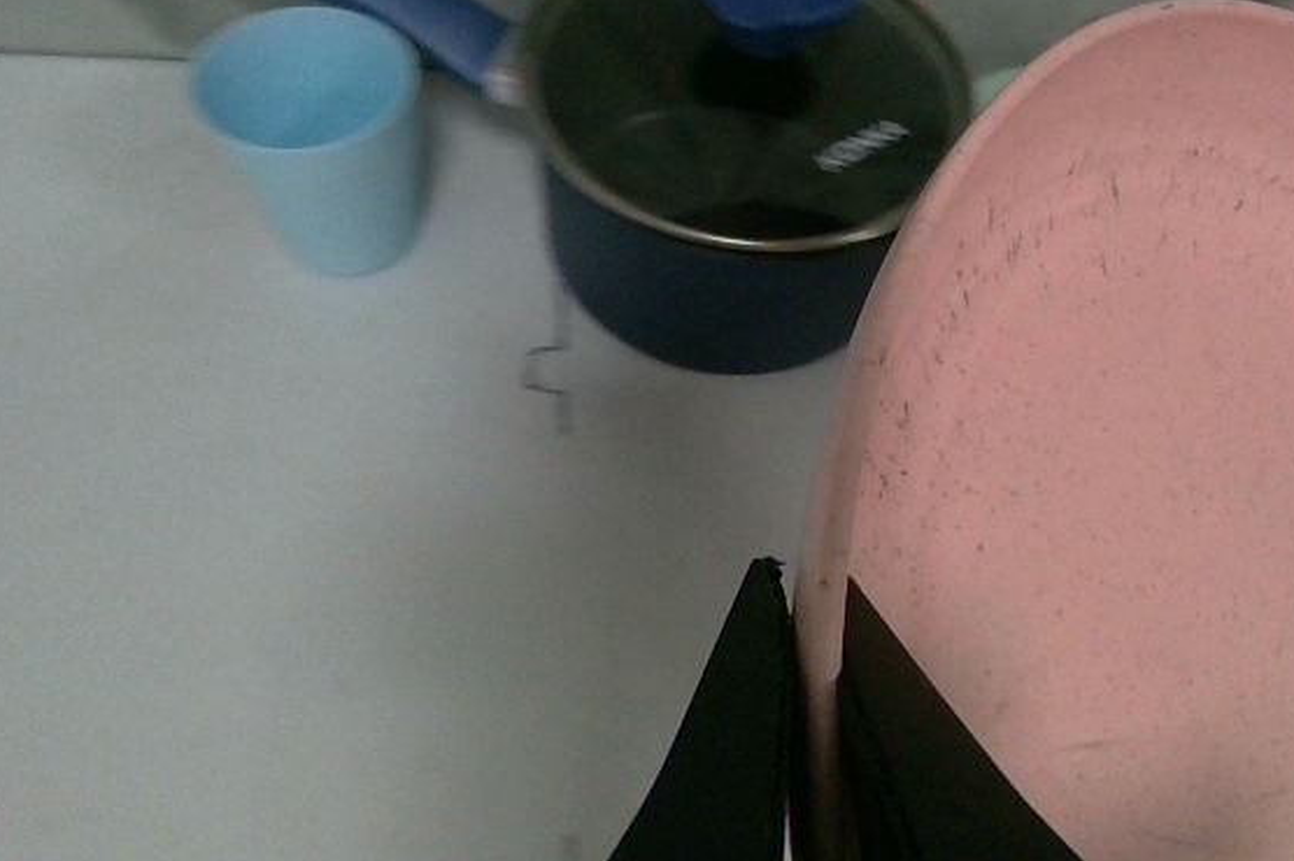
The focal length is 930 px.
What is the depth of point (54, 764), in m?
0.279
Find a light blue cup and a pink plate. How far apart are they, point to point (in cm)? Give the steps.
Light blue cup: at (308, 91), depth ≈ 36.0 cm
Pink plate: at (1129, 471), depth ≈ 14.1 cm
Difference in the image plane ≈ 25.0 cm
Depth difference = 36.0 - 14.1 = 21.9 cm
Total distance = √(difference in the image plane² + depth difference²) = √(25.0² + 21.9²) = 33.2 cm
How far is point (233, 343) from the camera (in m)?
0.365
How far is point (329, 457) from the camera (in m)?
0.342
